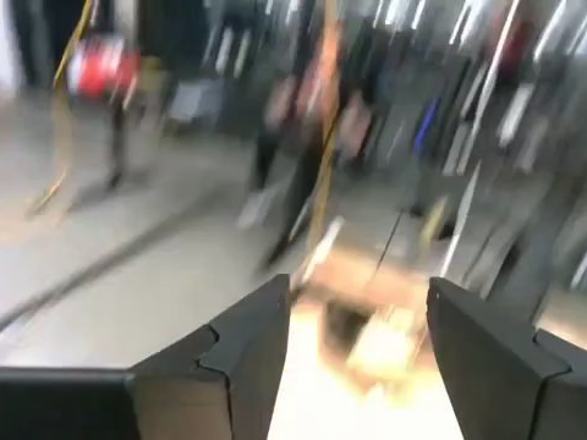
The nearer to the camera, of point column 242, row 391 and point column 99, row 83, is point column 242, row 391.
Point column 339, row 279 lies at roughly 0.9 meters from the camera.
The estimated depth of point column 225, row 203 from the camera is 3.2 meters.
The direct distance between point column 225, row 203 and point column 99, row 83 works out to 1.2 meters.
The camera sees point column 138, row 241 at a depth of 2.5 meters.
